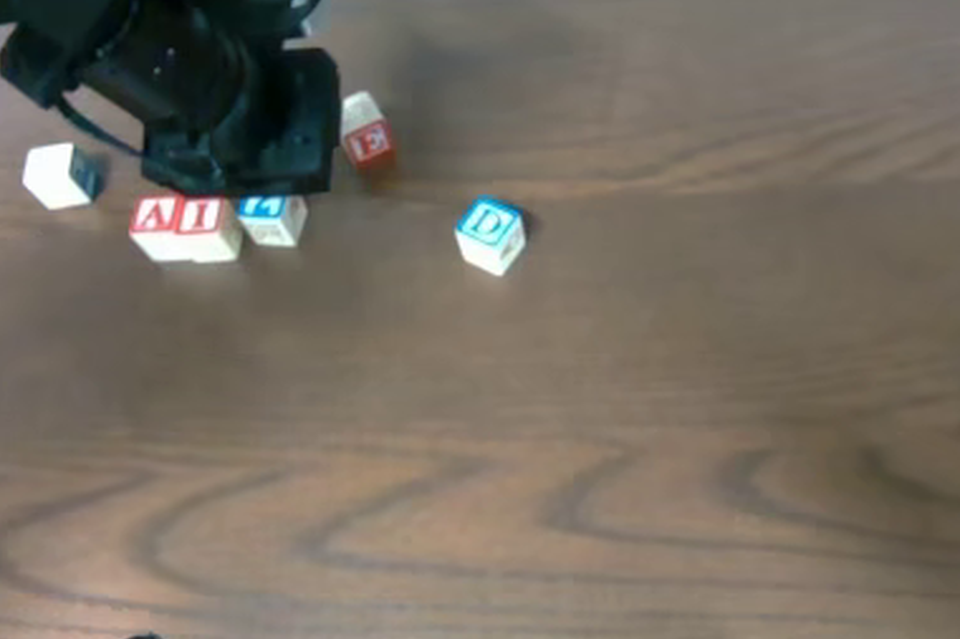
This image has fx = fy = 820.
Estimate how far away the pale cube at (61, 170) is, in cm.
54.7
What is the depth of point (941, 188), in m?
0.514
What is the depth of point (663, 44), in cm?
58.5
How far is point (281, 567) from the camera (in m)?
0.446
